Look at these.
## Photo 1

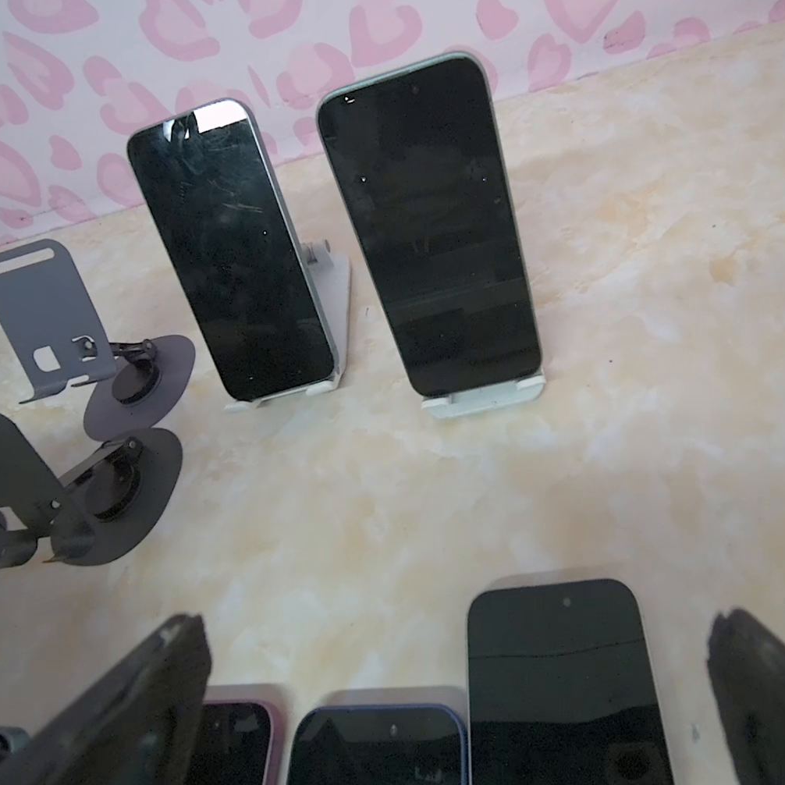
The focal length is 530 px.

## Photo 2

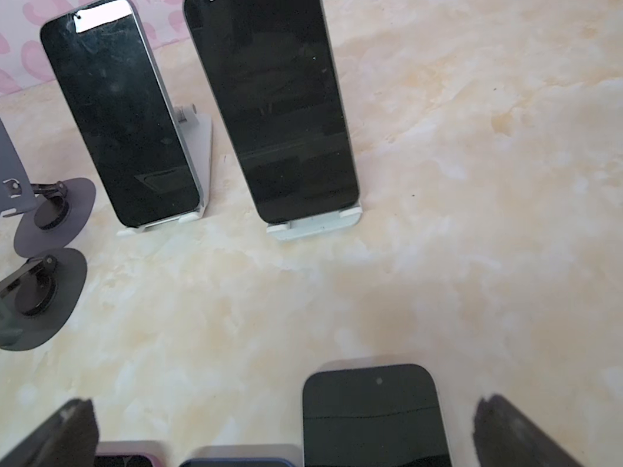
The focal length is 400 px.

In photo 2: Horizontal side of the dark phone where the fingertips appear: right
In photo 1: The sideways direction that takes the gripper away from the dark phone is left.
